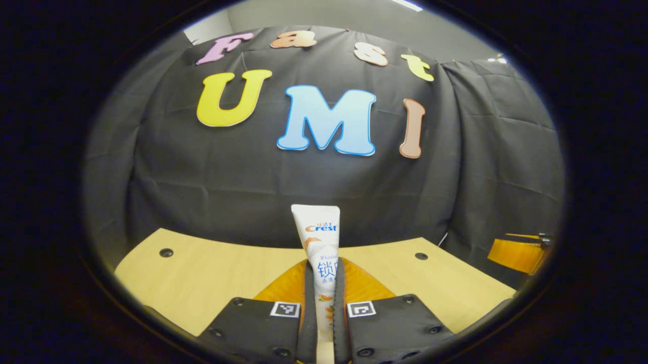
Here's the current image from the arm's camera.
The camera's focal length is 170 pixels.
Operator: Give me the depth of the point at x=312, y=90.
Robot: about 626 mm
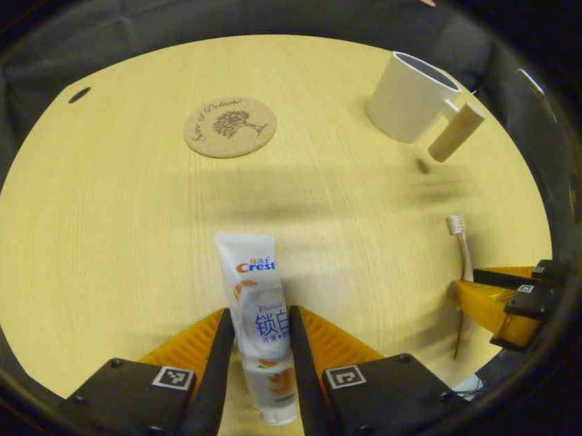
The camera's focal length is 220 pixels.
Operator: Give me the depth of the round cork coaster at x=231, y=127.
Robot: about 206 mm
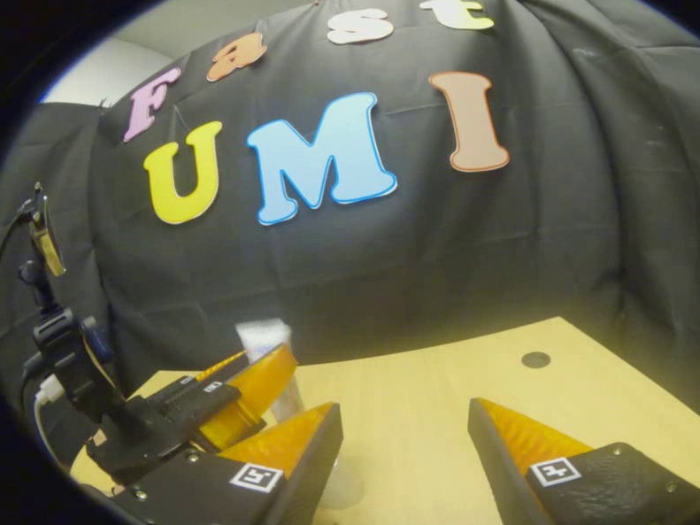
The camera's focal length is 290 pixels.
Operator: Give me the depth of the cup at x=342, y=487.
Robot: about 280 mm
